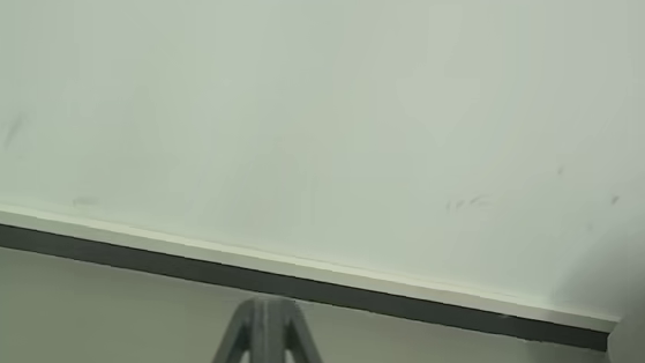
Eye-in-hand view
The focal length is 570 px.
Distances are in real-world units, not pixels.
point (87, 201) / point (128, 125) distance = 12.5cm.
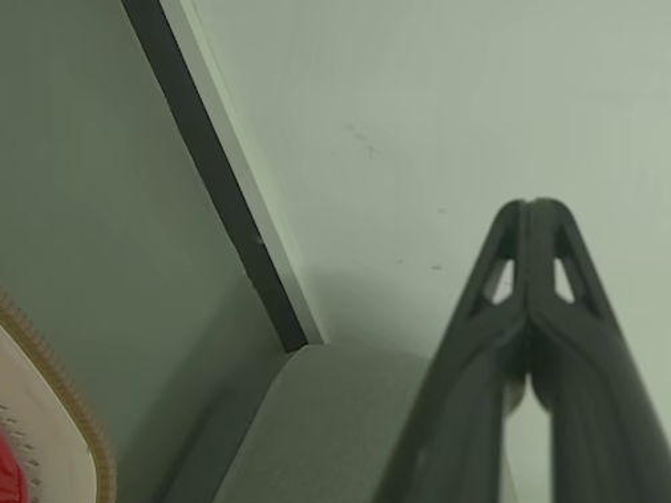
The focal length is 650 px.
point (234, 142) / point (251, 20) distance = 14.3cm.
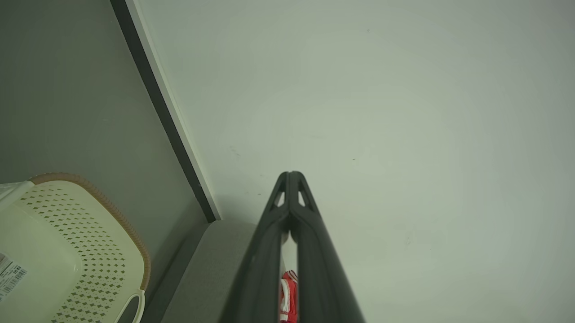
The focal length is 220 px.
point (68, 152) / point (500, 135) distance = 102.9cm.
